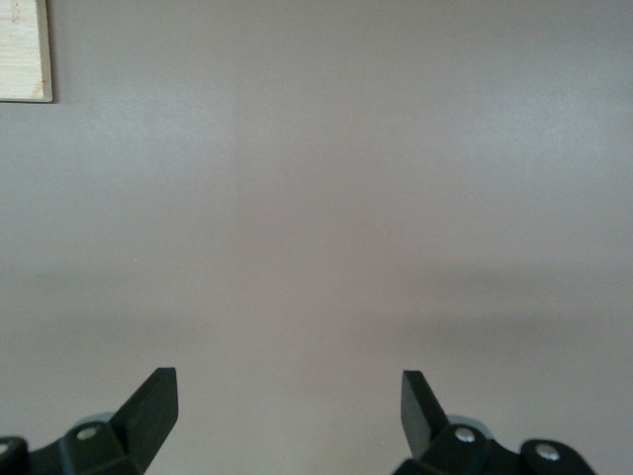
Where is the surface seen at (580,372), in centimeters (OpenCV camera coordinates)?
(36.5, 18.7, 53.0)

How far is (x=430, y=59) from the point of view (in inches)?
18.55

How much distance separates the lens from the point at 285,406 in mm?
546

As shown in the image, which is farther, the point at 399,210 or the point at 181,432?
the point at 181,432

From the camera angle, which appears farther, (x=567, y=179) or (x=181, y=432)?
(x=181, y=432)

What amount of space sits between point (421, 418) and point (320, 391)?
45.4 cm

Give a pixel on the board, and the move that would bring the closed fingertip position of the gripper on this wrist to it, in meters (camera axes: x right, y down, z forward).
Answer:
(21, 50), offset (-0.354, -0.290, 0.302)

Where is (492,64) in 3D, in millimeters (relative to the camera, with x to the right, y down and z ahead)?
(214, -216, 470)

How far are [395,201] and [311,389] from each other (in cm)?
28.7

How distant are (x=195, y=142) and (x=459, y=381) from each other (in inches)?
19.07

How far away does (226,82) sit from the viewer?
1.574ft

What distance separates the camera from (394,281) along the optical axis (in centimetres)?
51.5

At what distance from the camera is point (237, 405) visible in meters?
0.547

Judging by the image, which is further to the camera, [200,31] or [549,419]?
[549,419]

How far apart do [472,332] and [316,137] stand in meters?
0.338

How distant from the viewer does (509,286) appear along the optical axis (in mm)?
513

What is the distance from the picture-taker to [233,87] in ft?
1.577

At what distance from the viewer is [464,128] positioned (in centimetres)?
48.3
